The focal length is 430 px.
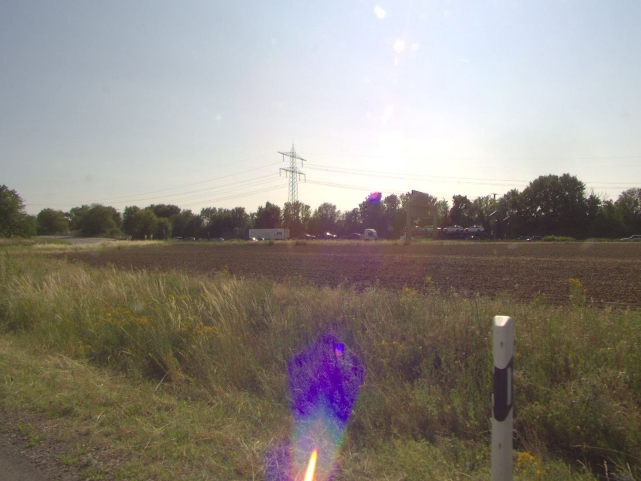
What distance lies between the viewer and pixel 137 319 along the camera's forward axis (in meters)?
7.20

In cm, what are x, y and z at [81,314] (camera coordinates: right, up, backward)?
(-425, -127, -802)

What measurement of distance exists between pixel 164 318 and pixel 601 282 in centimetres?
1056

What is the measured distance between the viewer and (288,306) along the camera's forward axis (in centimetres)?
756

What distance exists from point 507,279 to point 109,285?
1025 cm

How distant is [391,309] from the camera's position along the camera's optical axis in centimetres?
640

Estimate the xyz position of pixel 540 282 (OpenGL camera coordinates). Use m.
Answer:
(5.85, -1.07, -10.95)

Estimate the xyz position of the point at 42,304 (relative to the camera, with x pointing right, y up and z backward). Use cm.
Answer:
(-546, -122, -892)

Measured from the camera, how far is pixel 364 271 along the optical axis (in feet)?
47.9

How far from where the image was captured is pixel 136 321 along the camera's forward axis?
676 centimetres

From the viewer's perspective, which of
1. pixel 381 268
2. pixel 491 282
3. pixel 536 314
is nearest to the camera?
pixel 536 314

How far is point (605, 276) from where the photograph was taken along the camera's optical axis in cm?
1194

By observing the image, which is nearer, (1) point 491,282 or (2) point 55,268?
(1) point 491,282

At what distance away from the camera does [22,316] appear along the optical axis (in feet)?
29.9

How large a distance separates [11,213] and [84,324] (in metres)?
89.1

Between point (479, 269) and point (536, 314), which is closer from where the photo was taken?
point (536, 314)

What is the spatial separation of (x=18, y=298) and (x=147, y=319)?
3.61 meters

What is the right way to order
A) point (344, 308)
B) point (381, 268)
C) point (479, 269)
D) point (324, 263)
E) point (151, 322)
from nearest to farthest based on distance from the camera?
point (344, 308) → point (151, 322) → point (479, 269) → point (381, 268) → point (324, 263)

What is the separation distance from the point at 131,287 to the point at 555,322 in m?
8.08

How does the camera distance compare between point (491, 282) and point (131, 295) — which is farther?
point (491, 282)

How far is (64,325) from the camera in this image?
6902mm

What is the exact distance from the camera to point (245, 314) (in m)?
6.92

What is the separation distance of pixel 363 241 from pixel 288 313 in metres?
71.5
